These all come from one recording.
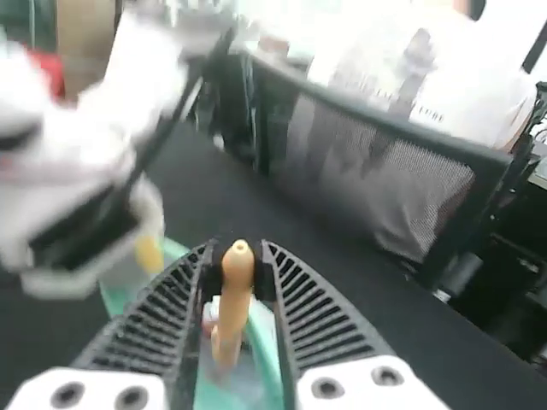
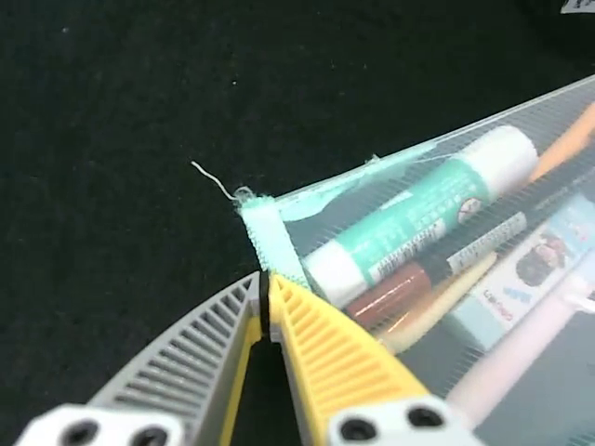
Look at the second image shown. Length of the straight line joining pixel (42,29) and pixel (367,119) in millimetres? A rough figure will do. 115 mm.
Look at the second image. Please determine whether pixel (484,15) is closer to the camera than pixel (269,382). No.
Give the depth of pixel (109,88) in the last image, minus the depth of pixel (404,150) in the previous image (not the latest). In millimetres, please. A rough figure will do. -393 mm.
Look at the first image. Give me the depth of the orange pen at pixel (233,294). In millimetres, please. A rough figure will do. 128 mm.
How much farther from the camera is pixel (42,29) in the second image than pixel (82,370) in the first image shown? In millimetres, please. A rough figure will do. 64 mm.
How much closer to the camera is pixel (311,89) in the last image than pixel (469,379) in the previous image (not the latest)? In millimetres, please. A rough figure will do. 205 mm.
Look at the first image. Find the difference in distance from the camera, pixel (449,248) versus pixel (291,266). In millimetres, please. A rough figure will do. 459 mm.
